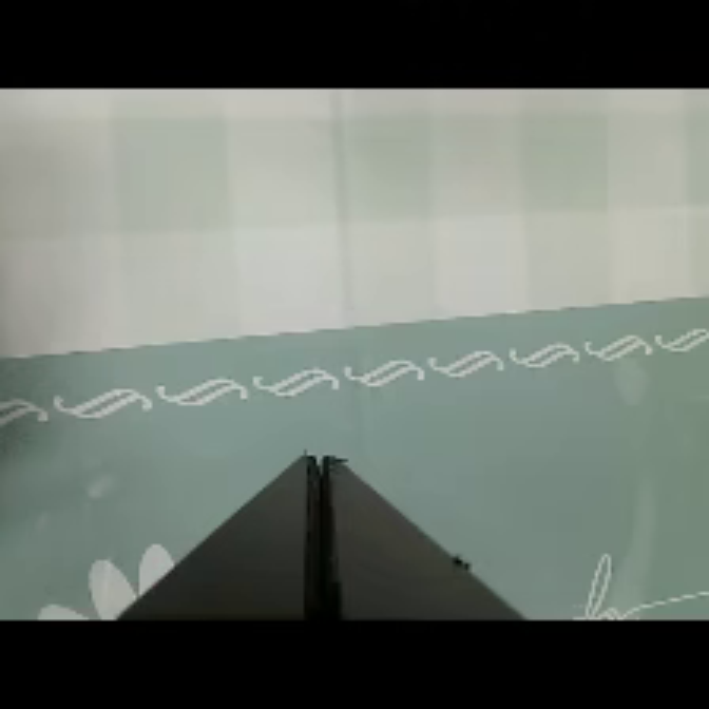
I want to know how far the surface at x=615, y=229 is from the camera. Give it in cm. ~31.6 cm
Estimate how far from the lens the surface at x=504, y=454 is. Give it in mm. ~307 mm
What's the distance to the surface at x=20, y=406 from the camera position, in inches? ~10.0 in
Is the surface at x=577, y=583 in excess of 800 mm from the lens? no
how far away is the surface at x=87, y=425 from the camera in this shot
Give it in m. ~0.261 m
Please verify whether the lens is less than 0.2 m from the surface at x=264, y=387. no
